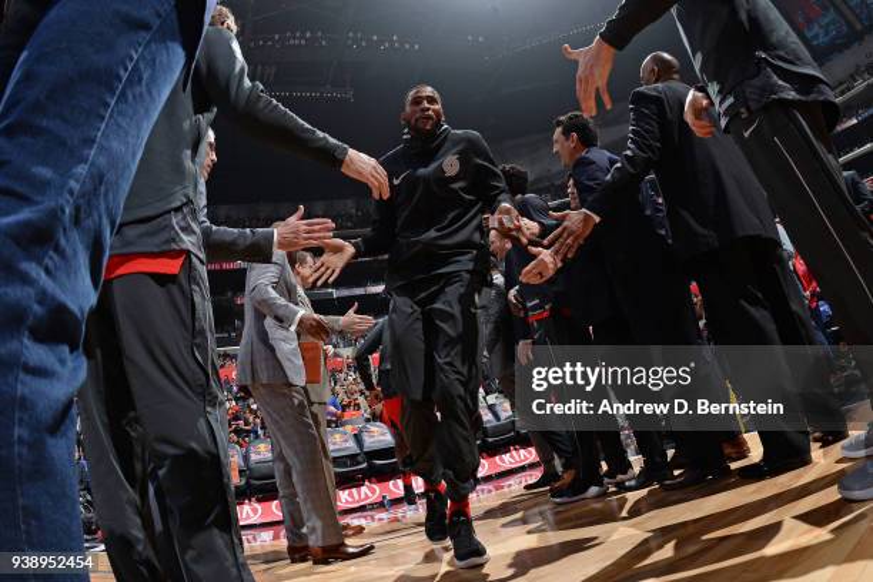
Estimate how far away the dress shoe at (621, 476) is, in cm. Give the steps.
Edges: (603, 477), (635, 476)
Physical size across the view ≈ 19.0 cm
Size in pixels = √((635 − 603)² + (477 − 476)²) = 32 px
Focal length ≈ 640 px
Distance from the camera = focal length × physical size ÷ size in pixels = 640 × 19.0 ÷ 32 = 380.0 cm
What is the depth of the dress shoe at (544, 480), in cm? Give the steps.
Edges: (523, 488), (560, 476)
Physical size across the view ≈ 30.3 cm
Size in pixels = √((560 − 523)² + (488 − 476)²) = 39 px
Distance from the camera = focal length × physical size ÷ size in pixels = 640 × 30.3 ÷ 39 = 497.2 cm
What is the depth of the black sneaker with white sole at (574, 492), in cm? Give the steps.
Edges: (549, 497), (606, 486)
Physical size across the view ≈ 32.2 cm
Size in pixels = √((606 − 549)² + (497 − 486)²) = 58 px
Distance from the camera = focal length × physical size ÷ size in pixels = 640 × 32.2 ÷ 58 = 355.3 cm
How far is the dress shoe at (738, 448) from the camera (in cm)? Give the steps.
Edges: (724, 455), (749, 445)
Physical size across the view ≈ 14.3 cm
Size in pixels = √((749 − 724)² + (455 − 445)²) = 27 px
Distance from the camera = focal length × physical size ÷ size in pixels = 640 × 14.3 ÷ 27 = 339.0 cm
